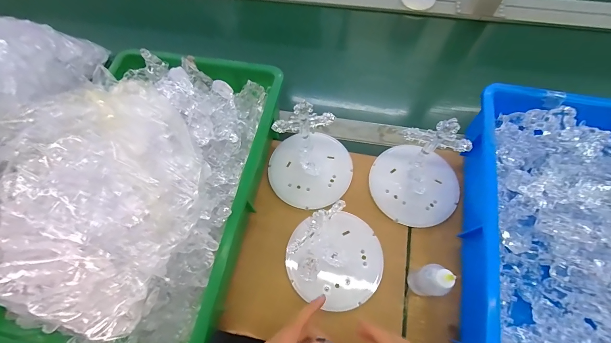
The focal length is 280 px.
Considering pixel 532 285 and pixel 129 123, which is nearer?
pixel 129 123

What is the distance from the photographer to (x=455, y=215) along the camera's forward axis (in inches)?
15.96

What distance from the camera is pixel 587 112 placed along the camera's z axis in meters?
0.381

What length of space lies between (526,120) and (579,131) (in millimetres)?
63

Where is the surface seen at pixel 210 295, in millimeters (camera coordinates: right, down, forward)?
(-101, 133, 297)

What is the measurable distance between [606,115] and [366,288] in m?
0.403

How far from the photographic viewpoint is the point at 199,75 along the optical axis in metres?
0.438

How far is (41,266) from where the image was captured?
0.845 feet

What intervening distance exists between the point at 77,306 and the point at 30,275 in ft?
0.179

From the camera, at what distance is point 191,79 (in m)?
0.430

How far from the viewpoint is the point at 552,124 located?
37.1cm

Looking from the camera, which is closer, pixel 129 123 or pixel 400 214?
pixel 129 123

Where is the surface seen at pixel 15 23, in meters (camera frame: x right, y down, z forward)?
(-0.497, -0.254, 0.476)

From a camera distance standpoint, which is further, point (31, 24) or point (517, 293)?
point (31, 24)

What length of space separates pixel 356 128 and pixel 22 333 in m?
0.518

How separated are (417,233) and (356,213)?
0.298ft

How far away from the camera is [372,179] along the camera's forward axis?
429 mm

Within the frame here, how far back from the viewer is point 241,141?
42.0 centimetres

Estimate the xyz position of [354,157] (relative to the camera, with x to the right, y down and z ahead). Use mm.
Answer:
(79, -22, 448)

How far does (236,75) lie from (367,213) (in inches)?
11.63

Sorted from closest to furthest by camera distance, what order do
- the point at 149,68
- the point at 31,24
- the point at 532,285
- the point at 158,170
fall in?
the point at 158,170, the point at 532,285, the point at 149,68, the point at 31,24

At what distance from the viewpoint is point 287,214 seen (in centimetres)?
41.9

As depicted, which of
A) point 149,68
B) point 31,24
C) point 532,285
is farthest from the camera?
point 31,24
